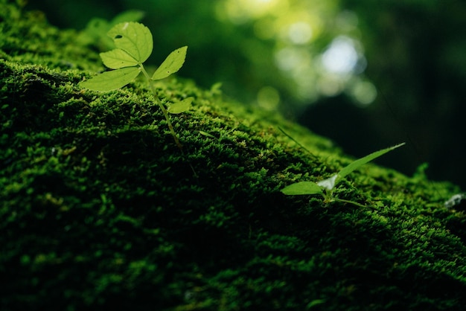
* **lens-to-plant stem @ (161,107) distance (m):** 0.181
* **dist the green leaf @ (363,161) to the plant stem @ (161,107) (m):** 0.092
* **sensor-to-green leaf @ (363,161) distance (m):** 0.175
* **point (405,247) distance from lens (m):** 0.173
